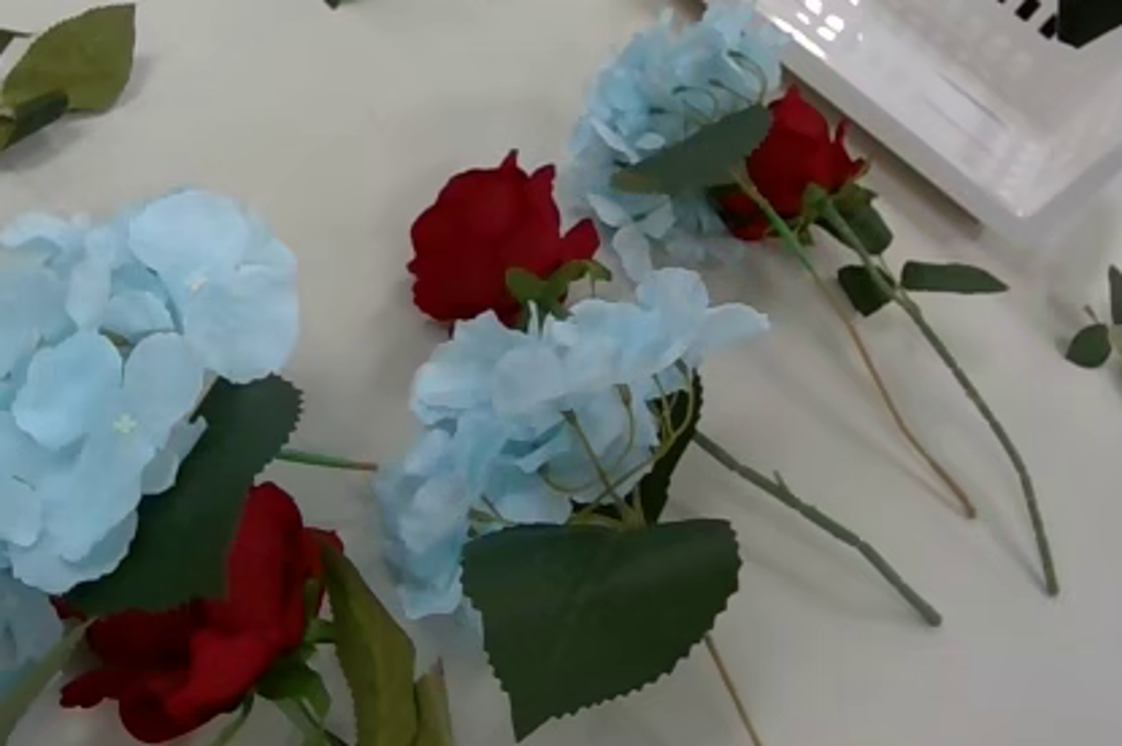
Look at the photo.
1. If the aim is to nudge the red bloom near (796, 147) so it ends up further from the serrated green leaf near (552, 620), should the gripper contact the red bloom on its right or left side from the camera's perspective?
left
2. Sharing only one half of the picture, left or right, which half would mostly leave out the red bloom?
left
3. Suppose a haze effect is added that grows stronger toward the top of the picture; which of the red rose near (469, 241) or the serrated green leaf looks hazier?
the red rose
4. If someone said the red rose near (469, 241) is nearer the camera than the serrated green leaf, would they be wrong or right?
wrong
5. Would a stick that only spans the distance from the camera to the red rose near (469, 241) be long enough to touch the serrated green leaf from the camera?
yes
